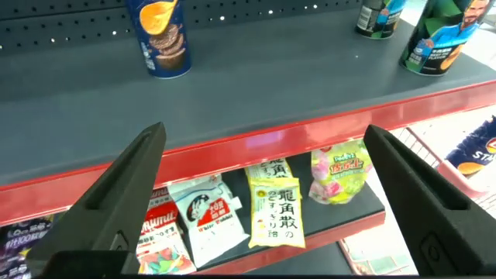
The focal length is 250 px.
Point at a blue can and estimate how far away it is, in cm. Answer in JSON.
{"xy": [160, 38], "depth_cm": 32.8}
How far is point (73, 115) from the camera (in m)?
0.318
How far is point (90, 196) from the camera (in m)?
0.082
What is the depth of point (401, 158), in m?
0.103
